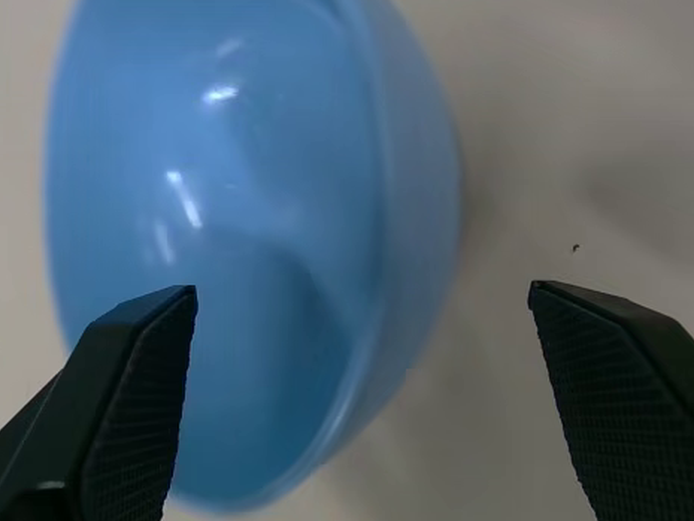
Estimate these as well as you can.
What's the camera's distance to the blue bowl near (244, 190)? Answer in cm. 19.6 cm
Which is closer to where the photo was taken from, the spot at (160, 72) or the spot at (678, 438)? the spot at (678, 438)
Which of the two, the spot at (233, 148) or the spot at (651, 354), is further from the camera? the spot at (233, 148)
